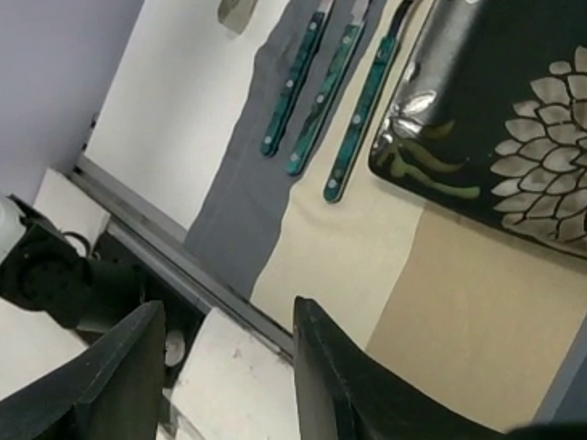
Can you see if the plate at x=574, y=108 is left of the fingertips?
no

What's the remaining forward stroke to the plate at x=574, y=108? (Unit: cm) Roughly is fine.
17

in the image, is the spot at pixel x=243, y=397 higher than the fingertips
no

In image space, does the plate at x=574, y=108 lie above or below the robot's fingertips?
above

